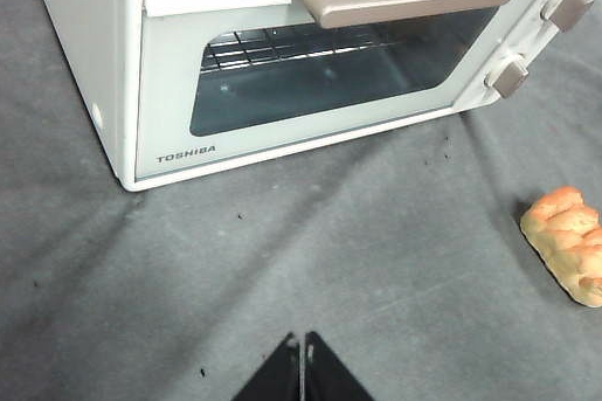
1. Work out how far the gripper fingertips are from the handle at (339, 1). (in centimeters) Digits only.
18.1
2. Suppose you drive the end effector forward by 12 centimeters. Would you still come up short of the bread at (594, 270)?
yes
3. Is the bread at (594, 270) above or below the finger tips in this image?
above
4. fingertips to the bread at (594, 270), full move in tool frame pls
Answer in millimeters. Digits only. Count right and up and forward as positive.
[232, -114, 271]
